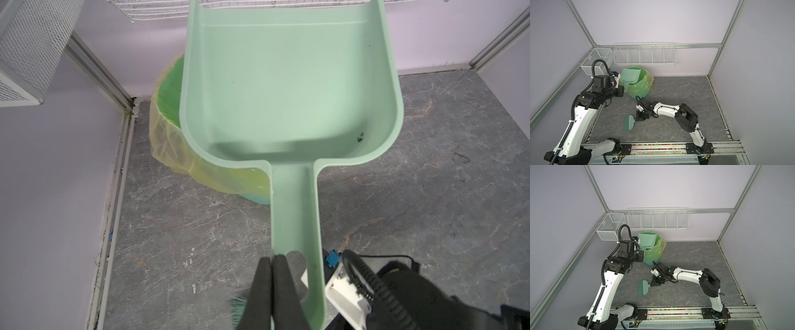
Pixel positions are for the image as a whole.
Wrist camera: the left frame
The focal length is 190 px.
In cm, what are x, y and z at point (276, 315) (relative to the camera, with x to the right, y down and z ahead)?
(0.3, 4.7, 6.1)

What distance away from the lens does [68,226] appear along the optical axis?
0.375 metres

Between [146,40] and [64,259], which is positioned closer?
[64,259]

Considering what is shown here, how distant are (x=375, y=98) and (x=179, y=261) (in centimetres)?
44.3

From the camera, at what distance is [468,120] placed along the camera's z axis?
1.813ft

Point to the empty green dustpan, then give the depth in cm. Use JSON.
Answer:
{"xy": [286, 85], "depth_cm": 15.1}

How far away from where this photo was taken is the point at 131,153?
19.32 inches

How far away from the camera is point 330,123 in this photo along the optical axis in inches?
5.86

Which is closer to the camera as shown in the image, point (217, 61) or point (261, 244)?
point (217, 61)

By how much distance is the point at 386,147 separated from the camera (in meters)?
0.104

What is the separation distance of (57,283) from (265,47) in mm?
526

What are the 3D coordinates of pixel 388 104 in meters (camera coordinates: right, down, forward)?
(0.079, -0.036, 0.123)

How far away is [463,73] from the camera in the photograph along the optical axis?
628mm

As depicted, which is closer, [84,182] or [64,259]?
[64,259]

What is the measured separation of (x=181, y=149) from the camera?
0.222m

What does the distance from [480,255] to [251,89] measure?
0.601m

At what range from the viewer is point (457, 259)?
40.6 centimetres

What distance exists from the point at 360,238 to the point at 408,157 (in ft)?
0.836
